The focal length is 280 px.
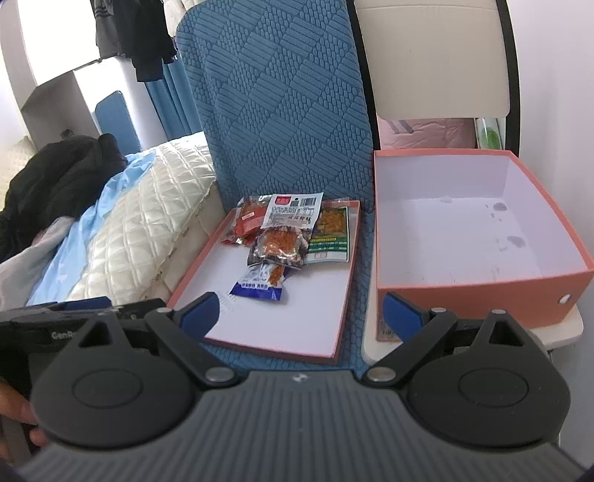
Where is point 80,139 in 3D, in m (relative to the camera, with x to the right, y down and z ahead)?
(-0.822, -0.335, 0.735)

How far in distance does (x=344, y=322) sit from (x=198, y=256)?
0.336 meters

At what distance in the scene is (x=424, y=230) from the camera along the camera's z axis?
47.6cm

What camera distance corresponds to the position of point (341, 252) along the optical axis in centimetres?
46.8

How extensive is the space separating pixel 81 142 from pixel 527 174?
1278 millimetres

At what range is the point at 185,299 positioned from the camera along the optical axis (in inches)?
18.81

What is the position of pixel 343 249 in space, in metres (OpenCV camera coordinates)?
(0.071, 0.033, 0.471)

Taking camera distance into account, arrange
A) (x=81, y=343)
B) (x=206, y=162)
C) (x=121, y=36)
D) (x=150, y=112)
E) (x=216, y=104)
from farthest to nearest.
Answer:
1. (x=150, y=112)
2. (x=121, y=36)
3. (x=206, y=162)
4. (x=216, y=104)
5. (x=81, y=343)

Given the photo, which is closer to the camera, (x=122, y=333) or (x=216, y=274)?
(x=122, y=333)

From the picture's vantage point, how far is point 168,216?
520 mm

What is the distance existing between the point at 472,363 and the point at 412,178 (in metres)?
0.515

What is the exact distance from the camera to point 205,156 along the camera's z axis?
2.223 ft

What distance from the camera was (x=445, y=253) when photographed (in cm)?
42.2

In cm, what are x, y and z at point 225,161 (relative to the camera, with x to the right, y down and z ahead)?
(-17.3, -15.7, 59.5)

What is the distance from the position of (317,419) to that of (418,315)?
68mm

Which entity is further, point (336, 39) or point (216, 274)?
point (216, 274)

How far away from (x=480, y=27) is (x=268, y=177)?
1.819 ft

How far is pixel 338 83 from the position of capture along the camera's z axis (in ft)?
1.418

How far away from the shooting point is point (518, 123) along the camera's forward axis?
0.402 metres

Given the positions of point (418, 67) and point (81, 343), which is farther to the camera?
point (418, 67)

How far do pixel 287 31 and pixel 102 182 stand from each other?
0.707 metres

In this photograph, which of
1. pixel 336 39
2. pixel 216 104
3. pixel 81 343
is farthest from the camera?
pixel 216 104

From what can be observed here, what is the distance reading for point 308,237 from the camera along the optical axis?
0.504m
